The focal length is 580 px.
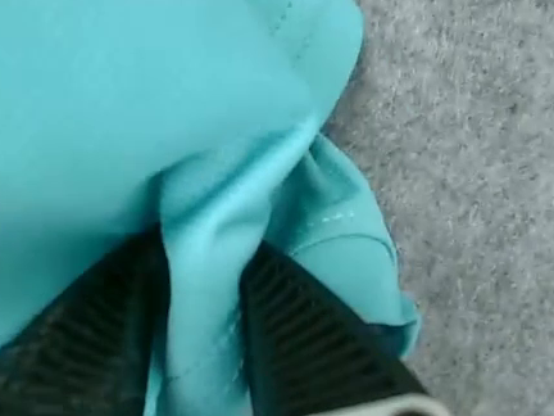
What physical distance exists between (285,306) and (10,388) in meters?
0.05

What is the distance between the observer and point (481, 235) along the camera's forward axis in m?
0.15

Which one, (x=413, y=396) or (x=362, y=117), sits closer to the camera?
(x=413, y=396)

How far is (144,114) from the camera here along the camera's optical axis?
0.352 ft

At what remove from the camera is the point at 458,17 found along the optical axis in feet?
0.46

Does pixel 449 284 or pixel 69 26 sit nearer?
pixel 69 26

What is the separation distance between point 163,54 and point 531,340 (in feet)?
0.40

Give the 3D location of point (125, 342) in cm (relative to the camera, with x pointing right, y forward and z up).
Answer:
(-2.5, 9.7, -2.2)

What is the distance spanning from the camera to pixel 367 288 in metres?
0.12

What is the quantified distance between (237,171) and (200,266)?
1.9 cm

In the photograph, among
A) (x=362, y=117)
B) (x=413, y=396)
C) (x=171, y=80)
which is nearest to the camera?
(x=413, y=396)

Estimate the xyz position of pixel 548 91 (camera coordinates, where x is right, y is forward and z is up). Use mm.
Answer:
(68, 150, 29)

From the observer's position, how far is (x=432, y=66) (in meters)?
0.14

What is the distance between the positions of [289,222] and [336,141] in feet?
0.09

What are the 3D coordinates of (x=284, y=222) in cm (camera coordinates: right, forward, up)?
(0.1, 12.5, -0.3)

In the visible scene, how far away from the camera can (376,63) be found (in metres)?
0.14

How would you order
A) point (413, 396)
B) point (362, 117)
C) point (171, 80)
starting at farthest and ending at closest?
point (362, 117) > point (171, 80) > point (413, 396)

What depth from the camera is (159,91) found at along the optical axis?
10.6cm

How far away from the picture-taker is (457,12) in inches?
5.54

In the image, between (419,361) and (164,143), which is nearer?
(164,143)

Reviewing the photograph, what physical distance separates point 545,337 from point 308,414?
4.08 inches

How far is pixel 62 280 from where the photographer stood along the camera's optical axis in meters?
0.12
